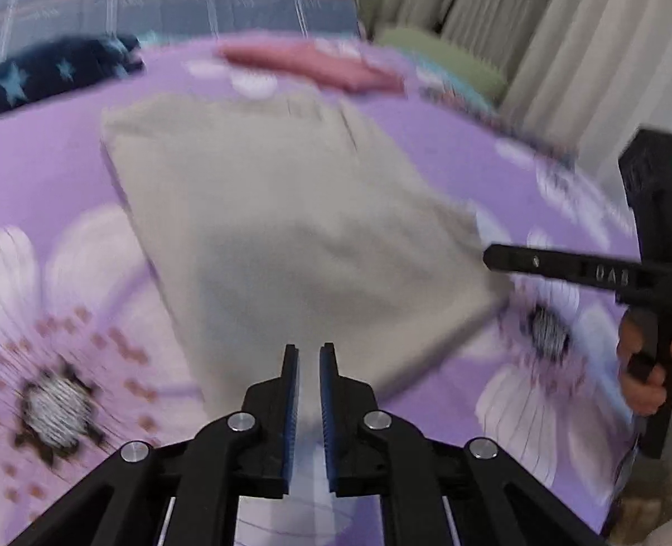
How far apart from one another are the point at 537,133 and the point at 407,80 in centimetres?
63.5

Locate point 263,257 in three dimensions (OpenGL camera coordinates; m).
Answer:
(-0.038, 0.008, -0.179)

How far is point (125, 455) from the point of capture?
5.7 cm

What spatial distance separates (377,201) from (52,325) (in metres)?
0.215

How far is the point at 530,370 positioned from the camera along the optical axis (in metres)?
0.200

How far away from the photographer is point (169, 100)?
0.271 metres

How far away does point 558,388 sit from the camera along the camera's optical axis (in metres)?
0.194

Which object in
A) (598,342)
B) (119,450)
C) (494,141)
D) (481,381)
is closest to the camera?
(119,450)

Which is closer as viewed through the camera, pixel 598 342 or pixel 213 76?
pixel 598 342

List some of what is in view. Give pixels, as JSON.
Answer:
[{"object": "purple floral bedspread", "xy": [6, 252]}]

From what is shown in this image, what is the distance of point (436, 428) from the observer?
15.4 cm

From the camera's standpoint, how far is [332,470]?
0.067 meters

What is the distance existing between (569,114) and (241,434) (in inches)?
51.50

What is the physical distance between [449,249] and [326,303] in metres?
0.107

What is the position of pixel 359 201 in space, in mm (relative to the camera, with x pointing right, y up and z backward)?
(17, 49, -232)

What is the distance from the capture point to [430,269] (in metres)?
0.218

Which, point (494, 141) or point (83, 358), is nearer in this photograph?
point (83, 358)

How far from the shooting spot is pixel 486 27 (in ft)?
3.079
